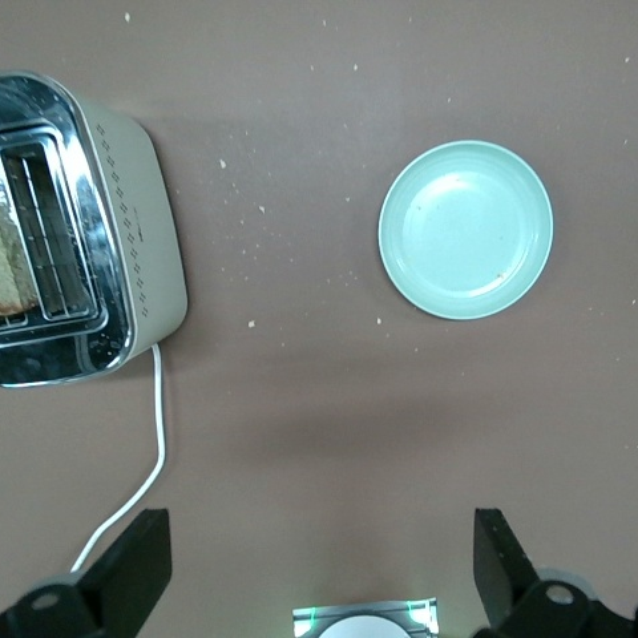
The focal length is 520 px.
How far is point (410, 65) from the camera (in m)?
0.561
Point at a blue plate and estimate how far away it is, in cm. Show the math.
Pixel: (465, 225)
Edges: (465, 141), (465, 318)
Apparent size = 318 - 141 = 177 px
Actual size ~ 19.7 cm
Depth = focal length * actual size / apparent size = 520 * 19.7 / 177 = 57.9 cm
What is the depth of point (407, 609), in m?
0.696
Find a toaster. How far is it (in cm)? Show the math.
Pixel: (69, 166)
Edges: (17, 71), (76, 380)
Apparent size = sqrt((76 - 17)**2 + (380 - 71)**2) = 315 px
Actual size ~ 24.3 cm
Depth = focal length * actual size / apparent size = 520 * 24.3 / 315 = 40.1 cm
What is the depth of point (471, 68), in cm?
56.4
